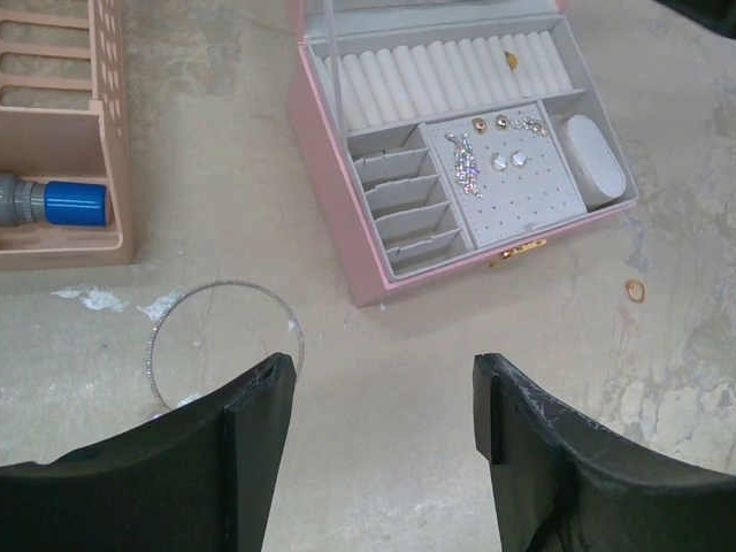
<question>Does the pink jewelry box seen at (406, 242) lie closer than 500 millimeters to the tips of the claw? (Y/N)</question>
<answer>Y</answer>
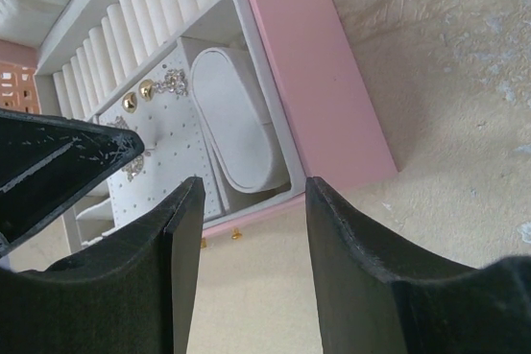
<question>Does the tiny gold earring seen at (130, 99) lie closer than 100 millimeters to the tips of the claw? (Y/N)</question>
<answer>N</answer>
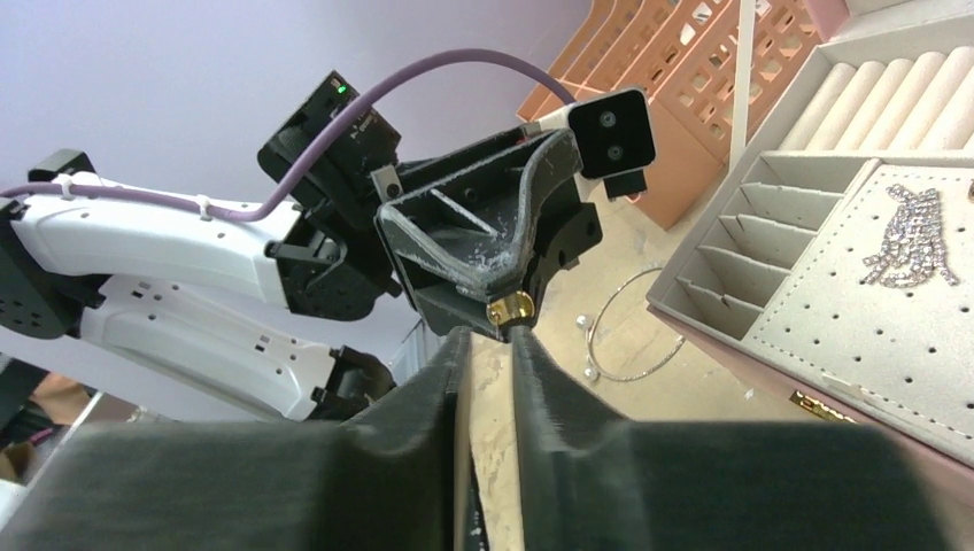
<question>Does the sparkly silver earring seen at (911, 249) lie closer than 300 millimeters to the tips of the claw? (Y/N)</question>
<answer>Y</answer>
